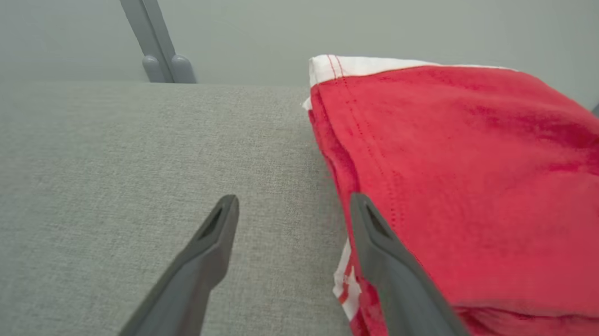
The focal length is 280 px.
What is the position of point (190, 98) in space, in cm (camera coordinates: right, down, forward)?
(-11.0, -7.1, 27.8)

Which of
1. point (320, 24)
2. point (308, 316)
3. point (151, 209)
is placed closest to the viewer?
point (308, 316)

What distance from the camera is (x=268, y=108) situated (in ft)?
0.866

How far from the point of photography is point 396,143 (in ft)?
0.442

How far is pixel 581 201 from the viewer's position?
0.438ft

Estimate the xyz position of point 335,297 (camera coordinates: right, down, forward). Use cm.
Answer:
(2.0, 7.0, 14.8)

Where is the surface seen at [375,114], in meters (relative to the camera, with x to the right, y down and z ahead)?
(0.040, -0.028, 0.150)

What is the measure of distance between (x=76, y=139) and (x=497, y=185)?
30.0 centimetres

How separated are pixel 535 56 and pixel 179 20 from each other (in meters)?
0.688

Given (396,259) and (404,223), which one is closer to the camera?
(396,259)

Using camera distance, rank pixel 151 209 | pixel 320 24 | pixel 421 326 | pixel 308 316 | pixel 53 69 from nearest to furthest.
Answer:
pixel 421 326
pixel 308 316
pixel 151 209
pixel 320 24
pixel 53 69

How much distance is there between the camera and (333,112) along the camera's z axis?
6.25 inches

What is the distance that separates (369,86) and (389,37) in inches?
17.43

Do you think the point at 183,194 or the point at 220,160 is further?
the point at 220,160

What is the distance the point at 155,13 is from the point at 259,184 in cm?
52.1

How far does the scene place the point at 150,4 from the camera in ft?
1.697

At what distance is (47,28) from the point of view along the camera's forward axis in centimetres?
55.6

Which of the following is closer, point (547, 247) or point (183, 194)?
point (547, 247)

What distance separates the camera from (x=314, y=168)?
0.210 m

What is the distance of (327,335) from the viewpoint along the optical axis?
5.36 inches

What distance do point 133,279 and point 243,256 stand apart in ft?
0.207

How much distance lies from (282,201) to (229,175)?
0.150ft

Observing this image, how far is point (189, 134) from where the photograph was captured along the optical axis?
234 mm
